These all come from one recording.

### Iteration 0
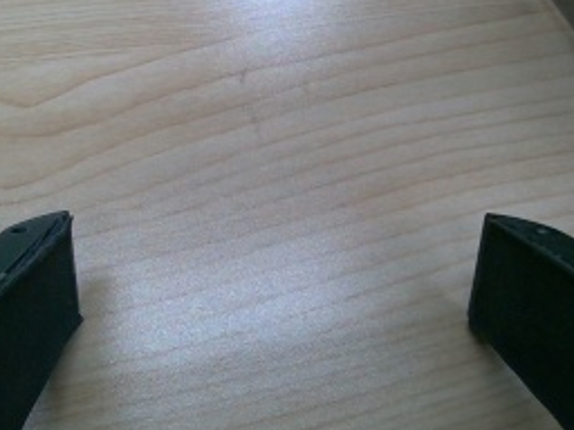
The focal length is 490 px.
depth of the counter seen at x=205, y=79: 13.0 centimeters
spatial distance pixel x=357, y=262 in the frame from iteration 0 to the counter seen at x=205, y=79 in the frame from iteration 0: 6.4 centimeters
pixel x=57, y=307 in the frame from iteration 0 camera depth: 7.9 centimeters

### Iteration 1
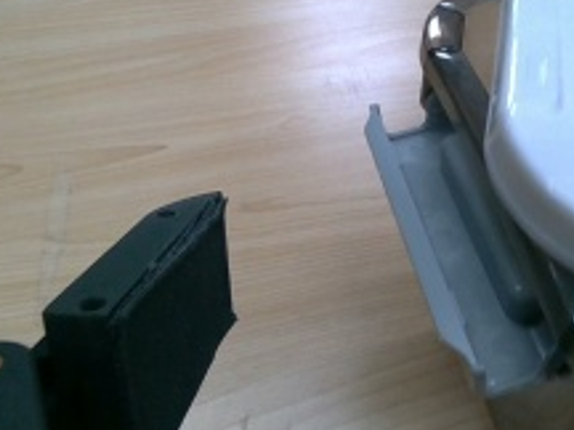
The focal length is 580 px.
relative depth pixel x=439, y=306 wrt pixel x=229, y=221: -16.5 centimeters
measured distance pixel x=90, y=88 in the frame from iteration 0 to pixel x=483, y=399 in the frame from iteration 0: 11.7 centimeters
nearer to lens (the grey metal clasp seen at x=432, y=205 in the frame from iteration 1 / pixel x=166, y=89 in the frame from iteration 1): The grey metal clasp seen at x=432, y=205 in the frame from iteration 1
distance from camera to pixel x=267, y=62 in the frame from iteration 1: 37.6 centimeters
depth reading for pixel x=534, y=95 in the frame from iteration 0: 13.8 centimeters
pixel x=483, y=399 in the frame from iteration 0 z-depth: 9.9 centimeters
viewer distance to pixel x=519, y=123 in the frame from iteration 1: 12.1 centimeters
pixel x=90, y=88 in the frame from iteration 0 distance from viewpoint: 12.5 centimeters
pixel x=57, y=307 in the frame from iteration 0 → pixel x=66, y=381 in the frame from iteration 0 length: 2.1 centimeters
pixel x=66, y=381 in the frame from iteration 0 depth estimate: 9.1 centimeters
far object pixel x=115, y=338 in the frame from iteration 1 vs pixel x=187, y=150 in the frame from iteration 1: Pixel x=187, y=150 in the frame from iteration 1
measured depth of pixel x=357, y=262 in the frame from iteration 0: 11.0 centimeters
